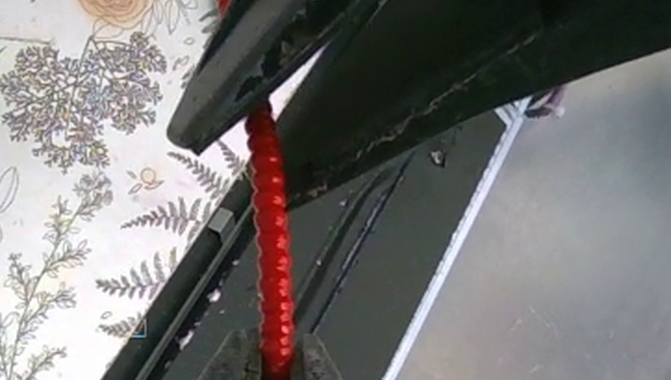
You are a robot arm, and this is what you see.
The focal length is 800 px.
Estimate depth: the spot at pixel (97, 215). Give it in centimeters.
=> 35.1
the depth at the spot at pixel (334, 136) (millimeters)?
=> 135
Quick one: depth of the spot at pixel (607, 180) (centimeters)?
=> 63.5
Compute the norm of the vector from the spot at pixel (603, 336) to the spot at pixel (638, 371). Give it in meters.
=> 0.060
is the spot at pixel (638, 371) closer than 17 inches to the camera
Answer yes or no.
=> No
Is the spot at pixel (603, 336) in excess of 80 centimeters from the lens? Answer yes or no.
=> No
